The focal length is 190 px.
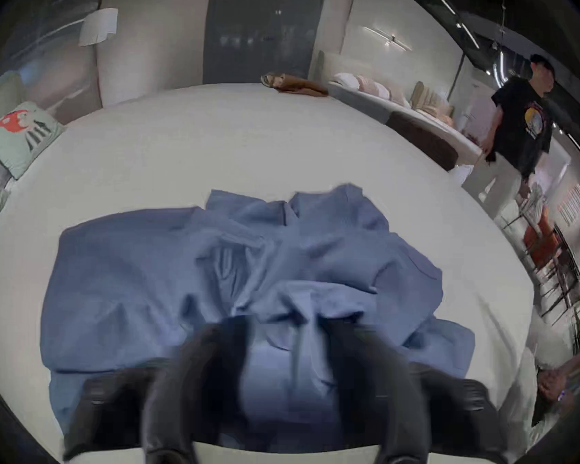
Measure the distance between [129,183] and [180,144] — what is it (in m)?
0.120

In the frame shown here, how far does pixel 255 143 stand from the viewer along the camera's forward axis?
0.316 meters

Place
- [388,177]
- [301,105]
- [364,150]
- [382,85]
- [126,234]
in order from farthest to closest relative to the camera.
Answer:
[382,85] → [301,105] → [364,150] → [388,177] → [126,234]

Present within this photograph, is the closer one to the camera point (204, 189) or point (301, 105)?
point (204, 189)

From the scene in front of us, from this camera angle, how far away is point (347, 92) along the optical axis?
1.859 metres

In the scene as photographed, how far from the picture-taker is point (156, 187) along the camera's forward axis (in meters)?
0.207

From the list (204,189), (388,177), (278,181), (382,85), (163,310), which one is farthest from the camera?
(382,85)

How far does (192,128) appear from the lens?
34.1 cm

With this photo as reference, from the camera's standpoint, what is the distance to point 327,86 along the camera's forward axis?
7.074ft

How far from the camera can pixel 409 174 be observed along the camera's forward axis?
36.4 cm

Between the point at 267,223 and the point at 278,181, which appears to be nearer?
the point at 267,223

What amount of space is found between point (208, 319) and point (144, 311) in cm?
5.8

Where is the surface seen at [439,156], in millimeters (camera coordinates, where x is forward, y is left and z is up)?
(1127, -1141, 581)

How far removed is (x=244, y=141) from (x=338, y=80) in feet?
8.878

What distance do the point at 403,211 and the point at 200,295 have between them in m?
0.280

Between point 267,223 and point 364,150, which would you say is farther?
point 364,150

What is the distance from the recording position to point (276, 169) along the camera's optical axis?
26.8 cm

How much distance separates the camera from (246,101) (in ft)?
1.772

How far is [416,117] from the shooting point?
1456mm

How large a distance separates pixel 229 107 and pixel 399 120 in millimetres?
1579

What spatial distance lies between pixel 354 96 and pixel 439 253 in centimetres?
226.6

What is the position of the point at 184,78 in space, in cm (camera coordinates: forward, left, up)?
(165.7, 127.7, 187.7)

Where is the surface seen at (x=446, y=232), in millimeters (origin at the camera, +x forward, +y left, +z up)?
(252, -255, 1)
